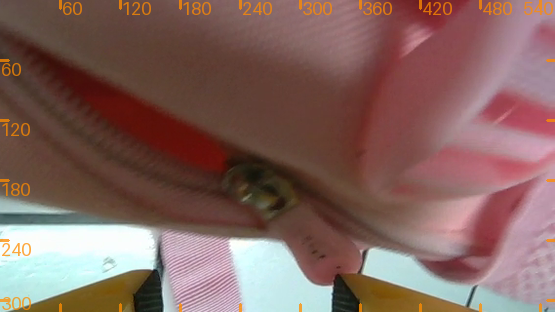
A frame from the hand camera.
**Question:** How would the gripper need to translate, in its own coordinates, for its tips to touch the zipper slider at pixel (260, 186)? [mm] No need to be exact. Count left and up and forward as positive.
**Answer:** [-3, 21, 14]

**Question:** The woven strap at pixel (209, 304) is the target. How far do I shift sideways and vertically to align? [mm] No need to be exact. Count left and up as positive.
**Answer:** [15, -53]

